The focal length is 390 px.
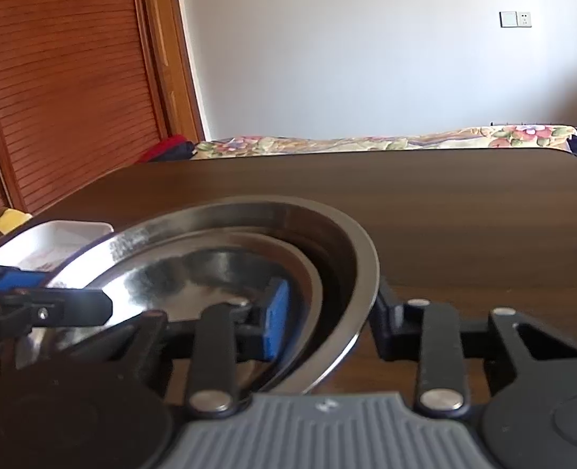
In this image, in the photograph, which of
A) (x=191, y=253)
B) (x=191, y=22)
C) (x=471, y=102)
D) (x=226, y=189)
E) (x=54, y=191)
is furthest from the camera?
(x=191, y=22)

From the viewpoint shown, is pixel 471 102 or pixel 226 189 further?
pixel 471 102

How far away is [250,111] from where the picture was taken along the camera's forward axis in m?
2.34

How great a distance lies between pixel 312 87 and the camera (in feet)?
6.95

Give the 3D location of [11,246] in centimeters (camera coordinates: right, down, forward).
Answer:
(-27.1, 1.9, 31.3)

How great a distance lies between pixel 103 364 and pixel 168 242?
0.417 feet

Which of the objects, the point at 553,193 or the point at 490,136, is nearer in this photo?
the point at 553,193

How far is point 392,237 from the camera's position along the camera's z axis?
0.894 feet

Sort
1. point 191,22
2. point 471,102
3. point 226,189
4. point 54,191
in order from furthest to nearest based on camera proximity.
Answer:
1. point 191,22
2. point 471,102
3. point 54,191
4. point 226,189

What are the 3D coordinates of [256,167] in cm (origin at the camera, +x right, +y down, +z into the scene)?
(-4.0, -8.1, 47.3)

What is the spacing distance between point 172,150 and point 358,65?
3.782 feet

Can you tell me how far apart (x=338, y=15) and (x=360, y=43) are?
0.20 meters

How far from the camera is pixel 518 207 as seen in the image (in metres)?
0.27

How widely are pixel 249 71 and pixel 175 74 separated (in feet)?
1.52

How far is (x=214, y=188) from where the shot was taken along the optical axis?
1.428 feet

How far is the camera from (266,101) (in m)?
2.27

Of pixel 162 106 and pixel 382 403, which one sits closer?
pixel 382 403

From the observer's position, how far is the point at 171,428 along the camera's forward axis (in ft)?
0.18

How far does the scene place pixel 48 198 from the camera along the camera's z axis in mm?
998

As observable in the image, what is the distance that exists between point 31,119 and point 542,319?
47.11 inches

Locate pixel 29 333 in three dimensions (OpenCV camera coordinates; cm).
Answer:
(-12.1, 4.8, 14.9)

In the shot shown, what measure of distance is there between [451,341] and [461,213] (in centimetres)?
23.6

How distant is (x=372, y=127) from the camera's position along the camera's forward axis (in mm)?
2101
